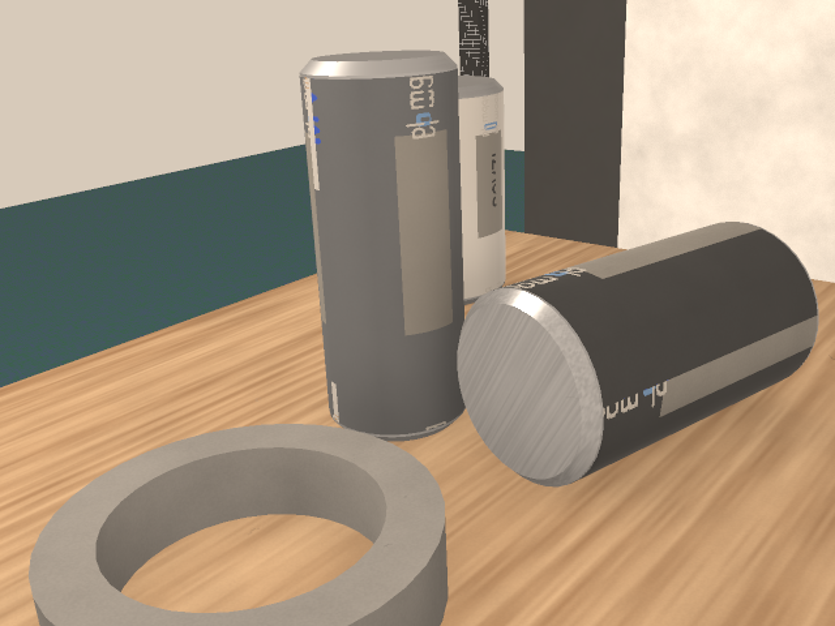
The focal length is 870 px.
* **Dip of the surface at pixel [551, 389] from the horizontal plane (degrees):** 90
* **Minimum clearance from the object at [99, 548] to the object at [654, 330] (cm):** 3.9
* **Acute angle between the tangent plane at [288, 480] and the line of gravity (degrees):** 0
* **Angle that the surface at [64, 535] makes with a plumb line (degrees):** 90
